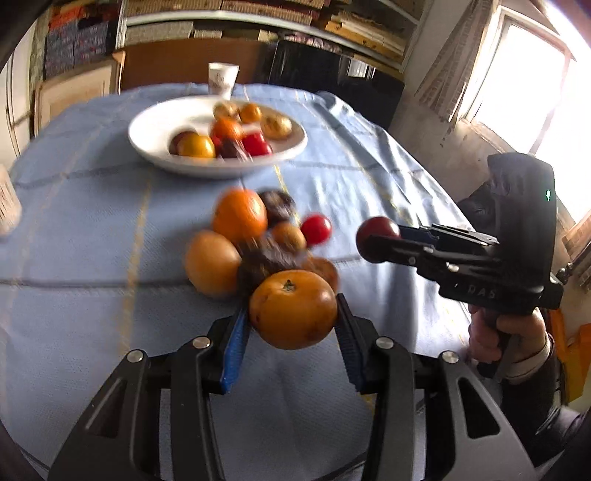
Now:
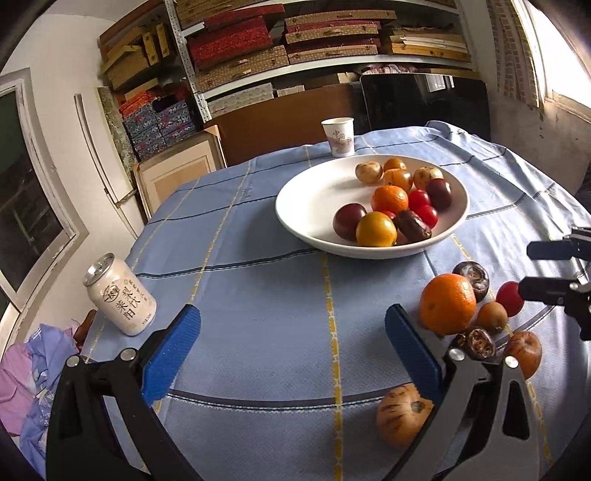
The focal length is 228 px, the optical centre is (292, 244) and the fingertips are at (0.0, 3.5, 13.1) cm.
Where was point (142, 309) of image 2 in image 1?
[10, 212]
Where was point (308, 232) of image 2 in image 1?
[148, 149]
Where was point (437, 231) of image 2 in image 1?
[256, 161]
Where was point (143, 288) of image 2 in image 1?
[14, 194]
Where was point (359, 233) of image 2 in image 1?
[180, 147]
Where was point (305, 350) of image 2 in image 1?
[114, 240]
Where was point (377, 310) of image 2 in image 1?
[182, 215]
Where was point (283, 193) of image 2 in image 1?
[142, 116]
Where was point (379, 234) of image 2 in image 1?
[195, 149]
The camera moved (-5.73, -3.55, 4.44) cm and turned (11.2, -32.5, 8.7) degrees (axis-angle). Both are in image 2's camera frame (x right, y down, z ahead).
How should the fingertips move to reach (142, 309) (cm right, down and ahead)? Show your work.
Same point in image 1: (10, 212)
Lens distortion: too large to triangulate
Depth: about 21.5 cm
Right of the camera: about -17.5 cm
Down from the camera: about 7.6 cm
From the fingertips = (right, down, depth) - fingertips = (-17.5, 7.6, 21.5) - (0.0, 3.5, 13.1) = (-17.5, 4.1, 8.4) cm
Would closing now pinch that exact spot? no
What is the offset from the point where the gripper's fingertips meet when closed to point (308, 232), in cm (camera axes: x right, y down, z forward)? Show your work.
Same point in image 1: (148, 149)
Lens distortion: too large to triangulate
Depth: about 27.2 cm
Right of the camera = (x - centre x) * depth / focal length = (308 - 292) * 27.2 / 228 = 1.9 cm
Down from the camera = (y - centre y) * depth / focal length = (232 - 244) * 27.2 / 228 = -1.4 cm
From the fingertips = (right, down, depth) - fingertips = (1.9, -1.4, 27.2) - (0.0, 3.5, 13.1) = (1.9, -4.9, 14.1) cm
Would closing now pinch that exact spot? no
